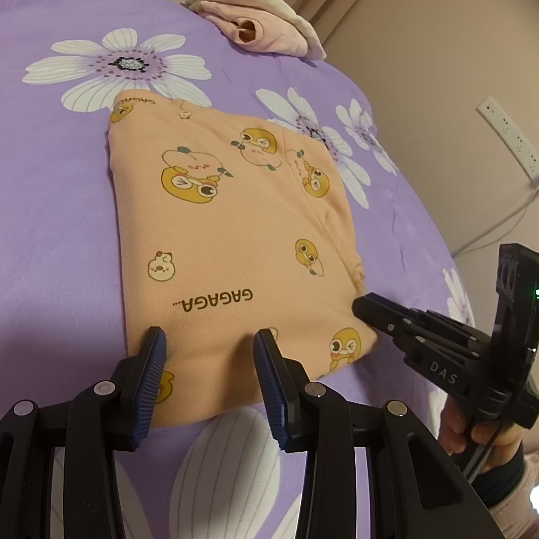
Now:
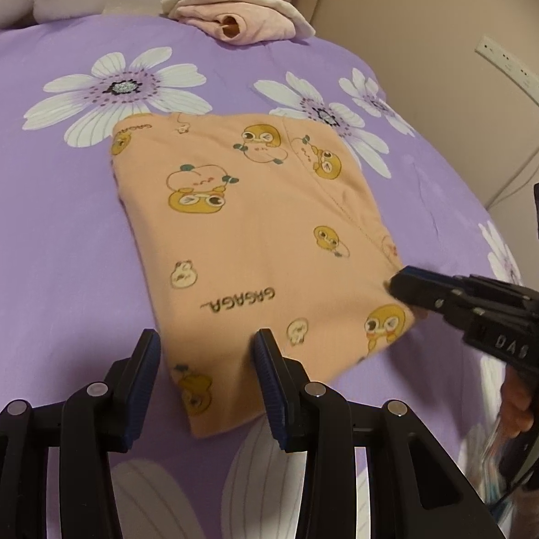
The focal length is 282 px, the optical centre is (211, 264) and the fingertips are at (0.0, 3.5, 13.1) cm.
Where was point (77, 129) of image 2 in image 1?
[76, 93]
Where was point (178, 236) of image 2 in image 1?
[166, 216]
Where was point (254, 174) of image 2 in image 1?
[248, 174]
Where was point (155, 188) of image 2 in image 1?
[150, 160]
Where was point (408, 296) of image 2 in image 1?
[366, 318]
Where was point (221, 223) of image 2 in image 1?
[209, 214]
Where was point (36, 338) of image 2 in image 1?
out of view
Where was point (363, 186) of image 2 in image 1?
[346, 210]
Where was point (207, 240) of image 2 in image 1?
[195, 226]
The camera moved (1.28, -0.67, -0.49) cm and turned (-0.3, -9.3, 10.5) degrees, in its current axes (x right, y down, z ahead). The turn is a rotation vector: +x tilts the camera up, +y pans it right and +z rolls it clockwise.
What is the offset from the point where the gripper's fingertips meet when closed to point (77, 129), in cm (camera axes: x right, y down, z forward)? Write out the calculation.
Match in image 1: (76, 93)
Lens distortion: too large to triangulate
Depth by eye ≈ 23.2 cm
Right of the camera ≈ -13.1 cm
Down from the camera ≈ -13.3 cm
Offset = (right, down, depth) − fingertips = (-13.1, -13.3, 23.2) − (0.0, 3.5, 13.1) = (-13.1, -16.8, 10.1) cm
Is that point where the fingertips would close? no
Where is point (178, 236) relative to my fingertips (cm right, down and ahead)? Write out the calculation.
Match in image 1: (166, 216)
Lens distortion: small
Corrected for the turn = (166, 216) rotated by (0.3, 9.3, -10.5) degrees = (204, 220)
Shift in x = 204 − 178 = 26 px
Pixels from centre = 204 − 211 = -7 px
Depth = (focal length × move right − pixels from centre × move ahead) ÷ shift = (282 × 1.28 − (-7) × (-0.49)) ÷ 26 = (360.96 − 3.43) ÷ 26 = 357.53 ÷ 26 = 13.8 cm
Right of the camera = (x − centre x) × depth ÷ focal length = (178 − 211) × 13.8 ÷ 282 = -1.6 cm
Down from the camera = (y − centre y) × depth ÷ focal length = (236 − 264) × 13.8 ÷ 282 = -1.4 cm
Offset = (right, down, depth) − fingertips = (-1.6, -1.4, 13.8) − (0.0, 3.5, 13.1) = (-1.6, -4.9, 0.7) cm
Is that point where the fingertips would close? no
